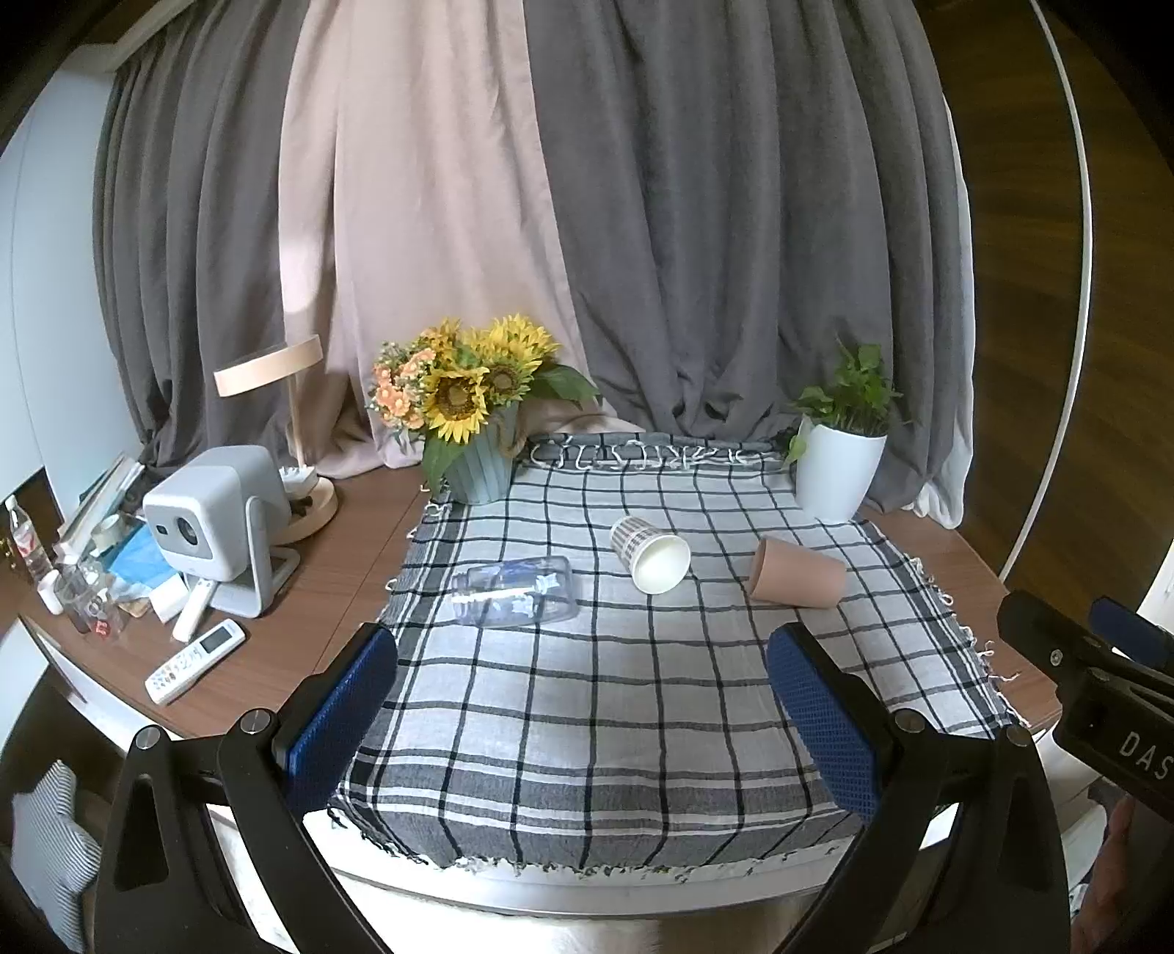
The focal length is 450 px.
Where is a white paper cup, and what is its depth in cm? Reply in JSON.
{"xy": [650, 552], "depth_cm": 48.9}
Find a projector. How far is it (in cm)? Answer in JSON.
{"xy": [213, 522], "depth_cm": 37.4}
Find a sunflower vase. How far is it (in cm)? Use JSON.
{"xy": [478, 463], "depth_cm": 64.4}
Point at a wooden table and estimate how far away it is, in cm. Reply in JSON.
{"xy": [338, 580], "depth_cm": 53.0}
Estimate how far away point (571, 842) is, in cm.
27.9
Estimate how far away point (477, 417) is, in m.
0.523
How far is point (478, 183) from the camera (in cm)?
55.2
